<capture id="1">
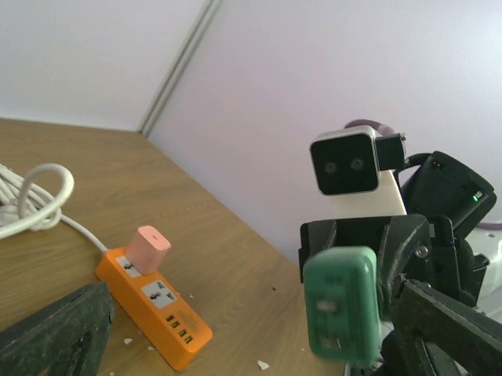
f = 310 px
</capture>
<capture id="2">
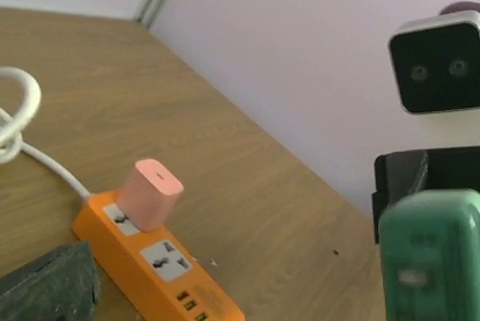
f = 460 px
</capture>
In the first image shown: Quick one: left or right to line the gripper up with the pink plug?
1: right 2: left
2
